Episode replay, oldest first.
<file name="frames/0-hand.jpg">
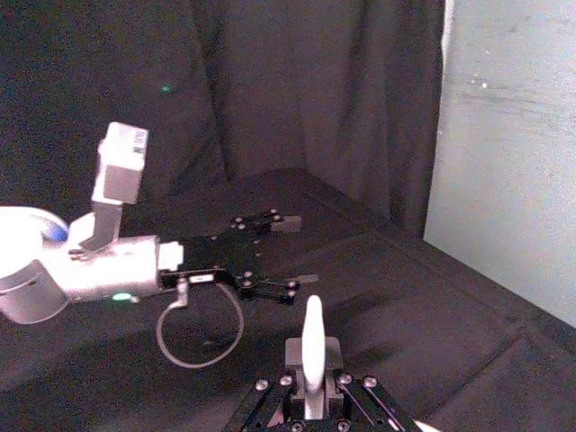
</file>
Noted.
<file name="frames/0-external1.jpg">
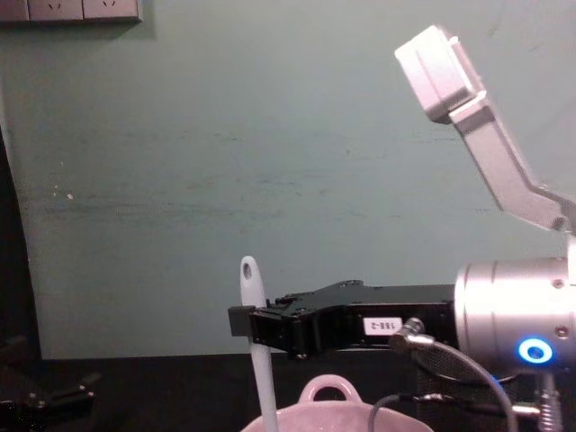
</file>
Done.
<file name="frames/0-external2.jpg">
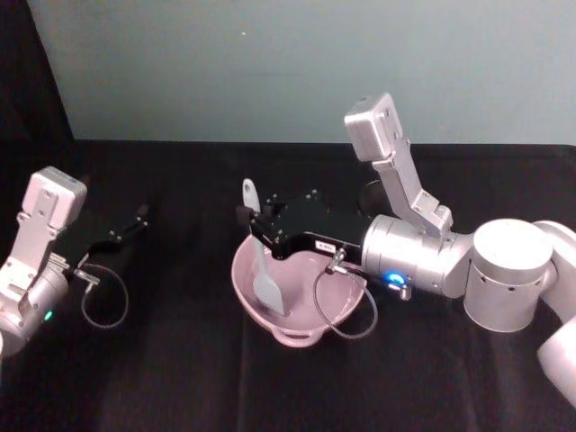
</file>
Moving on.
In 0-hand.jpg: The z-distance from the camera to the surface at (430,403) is 13 inches.
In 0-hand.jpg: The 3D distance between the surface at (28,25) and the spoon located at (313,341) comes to 27 inches.
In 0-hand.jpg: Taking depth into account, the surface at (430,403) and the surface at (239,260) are 9 inches apart.
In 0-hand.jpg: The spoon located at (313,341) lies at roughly 6 inches from the camera.
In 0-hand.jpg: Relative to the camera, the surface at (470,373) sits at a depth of 14 inches.
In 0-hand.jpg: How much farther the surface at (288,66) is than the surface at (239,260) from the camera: 15 inches.
